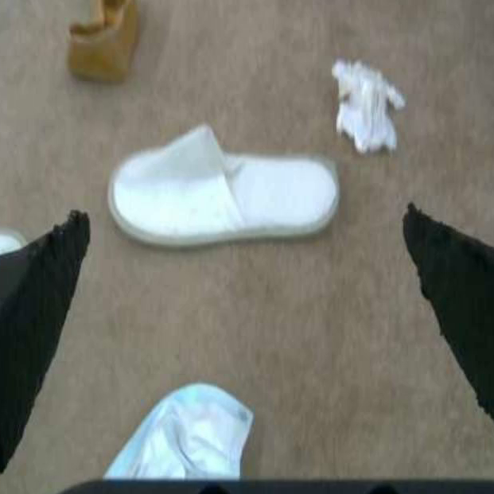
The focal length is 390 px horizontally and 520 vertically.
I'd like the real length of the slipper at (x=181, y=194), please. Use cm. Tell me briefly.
At its longest, the slipper at (x=181, y=194) measures roughly 27cm.
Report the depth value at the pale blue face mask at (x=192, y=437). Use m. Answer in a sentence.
The camera is separated from the pale blue face mask at (x=192, y=437) by 0.34m.
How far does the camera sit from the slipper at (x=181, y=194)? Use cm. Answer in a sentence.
The z-distance from the camera to the slipper at (x=181, y=194) is 45cm.
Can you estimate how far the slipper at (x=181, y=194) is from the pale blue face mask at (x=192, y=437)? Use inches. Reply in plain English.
Straight-line distance, the pale blue face mask at (x=192, y=437) to the slipper at (x=181, y=194): 8in.
